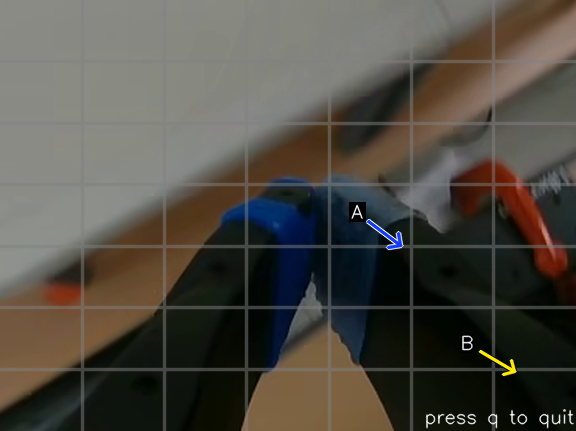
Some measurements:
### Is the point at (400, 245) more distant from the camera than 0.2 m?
No

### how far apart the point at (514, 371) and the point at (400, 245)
0.032 m

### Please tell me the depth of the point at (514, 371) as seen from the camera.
0.072 m

